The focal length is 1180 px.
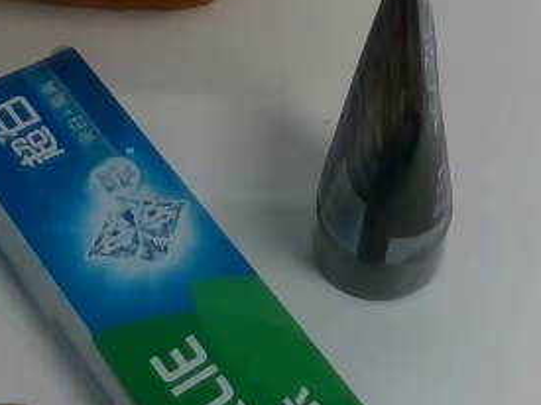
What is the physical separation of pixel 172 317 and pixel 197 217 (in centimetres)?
3.9

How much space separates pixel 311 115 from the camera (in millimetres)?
478

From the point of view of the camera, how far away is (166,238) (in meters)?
0.393

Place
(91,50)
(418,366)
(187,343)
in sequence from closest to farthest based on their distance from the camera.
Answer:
(187,343) → (418,366) → (91,50)

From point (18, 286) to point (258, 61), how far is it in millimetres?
140

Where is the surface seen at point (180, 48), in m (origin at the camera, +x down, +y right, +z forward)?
(-0.065, -0.038, 0.498)

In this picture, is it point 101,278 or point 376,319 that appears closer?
point 101,278

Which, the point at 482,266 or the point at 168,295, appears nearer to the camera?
the point at 168,295

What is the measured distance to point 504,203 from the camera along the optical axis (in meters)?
0.453

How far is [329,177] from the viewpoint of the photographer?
40.0 centimetres

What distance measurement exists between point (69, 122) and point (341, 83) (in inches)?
4.83

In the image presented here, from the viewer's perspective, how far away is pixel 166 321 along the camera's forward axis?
375 millimetres

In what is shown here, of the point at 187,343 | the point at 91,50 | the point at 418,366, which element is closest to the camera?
the point at 187,343

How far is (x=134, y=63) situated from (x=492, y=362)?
0.192 m

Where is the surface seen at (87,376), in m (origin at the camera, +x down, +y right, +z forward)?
(0.059, -0.062, 0.403)

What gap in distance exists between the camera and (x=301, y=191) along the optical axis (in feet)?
1.495

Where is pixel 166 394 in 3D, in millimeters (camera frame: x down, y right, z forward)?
(58, -32, 360)

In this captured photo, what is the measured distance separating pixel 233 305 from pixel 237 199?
0.081 meters

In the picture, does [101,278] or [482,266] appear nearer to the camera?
[101,278]

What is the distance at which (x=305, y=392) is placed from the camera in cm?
36.2

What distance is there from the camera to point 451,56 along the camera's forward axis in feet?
1.631

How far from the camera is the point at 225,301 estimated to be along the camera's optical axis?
1.245 ft

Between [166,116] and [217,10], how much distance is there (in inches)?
2.46
